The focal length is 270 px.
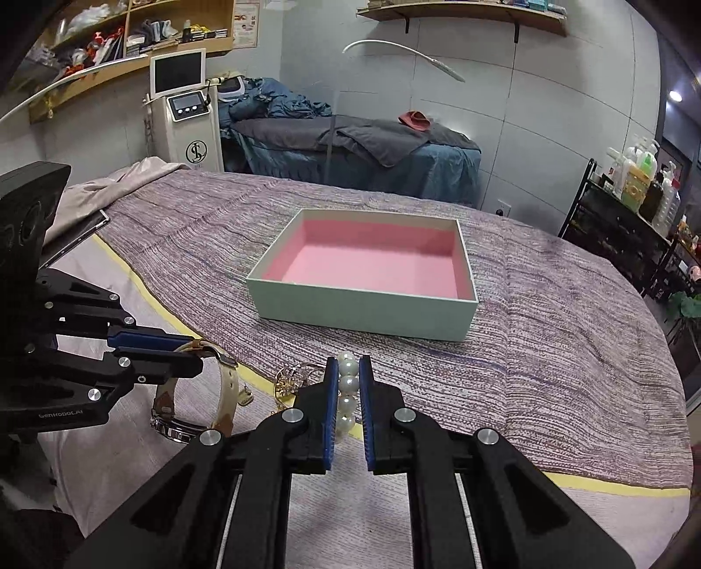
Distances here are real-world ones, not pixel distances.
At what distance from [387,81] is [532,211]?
3.847ft

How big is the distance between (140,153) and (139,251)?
1.437 meters

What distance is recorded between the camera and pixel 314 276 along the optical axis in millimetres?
303

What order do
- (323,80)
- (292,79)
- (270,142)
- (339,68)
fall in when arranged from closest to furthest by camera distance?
1. (270,142)
2. (339,68)
3. (323,80)
4. (292,79)

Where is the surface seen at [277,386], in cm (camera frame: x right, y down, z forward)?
(-5.8, 7.3, 19.9)

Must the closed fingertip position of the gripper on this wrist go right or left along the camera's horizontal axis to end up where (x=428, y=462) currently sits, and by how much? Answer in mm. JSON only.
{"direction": "right", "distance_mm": 19}

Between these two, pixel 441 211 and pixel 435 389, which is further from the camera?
pixel 441 211

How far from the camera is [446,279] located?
0.287 metres

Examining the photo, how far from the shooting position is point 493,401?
174 mm

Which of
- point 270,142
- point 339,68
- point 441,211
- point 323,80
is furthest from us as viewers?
point 323,80

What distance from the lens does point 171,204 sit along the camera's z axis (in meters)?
0.467

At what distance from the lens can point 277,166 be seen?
125.6cm

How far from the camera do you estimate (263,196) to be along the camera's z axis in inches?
18.86

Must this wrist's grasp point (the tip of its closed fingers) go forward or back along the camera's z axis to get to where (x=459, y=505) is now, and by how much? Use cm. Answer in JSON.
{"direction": "back", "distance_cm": 8.7}

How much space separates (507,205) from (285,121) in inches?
53.20

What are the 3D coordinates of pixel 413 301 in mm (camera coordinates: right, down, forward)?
(49, 5, 203)

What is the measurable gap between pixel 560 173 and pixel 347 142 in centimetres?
95.2

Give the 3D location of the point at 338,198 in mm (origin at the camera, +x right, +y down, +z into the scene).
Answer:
(-21, -177, 475)

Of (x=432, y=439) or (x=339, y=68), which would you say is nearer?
(x=432, y=439)

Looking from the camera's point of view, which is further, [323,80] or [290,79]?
[290,79]

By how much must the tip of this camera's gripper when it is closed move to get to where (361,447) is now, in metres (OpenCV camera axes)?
(0.006, 0.066, 0.030)

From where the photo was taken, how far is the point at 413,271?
302mm

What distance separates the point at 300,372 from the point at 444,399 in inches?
4.54

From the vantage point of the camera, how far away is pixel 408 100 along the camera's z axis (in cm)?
126.4

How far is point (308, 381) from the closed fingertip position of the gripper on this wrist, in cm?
8.8

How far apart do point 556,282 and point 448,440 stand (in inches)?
12.80

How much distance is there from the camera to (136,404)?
0.164m
